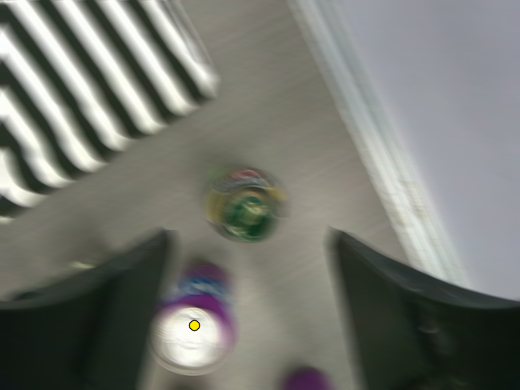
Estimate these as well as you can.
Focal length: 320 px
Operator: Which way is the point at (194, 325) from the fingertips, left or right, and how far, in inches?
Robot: 1.8 left
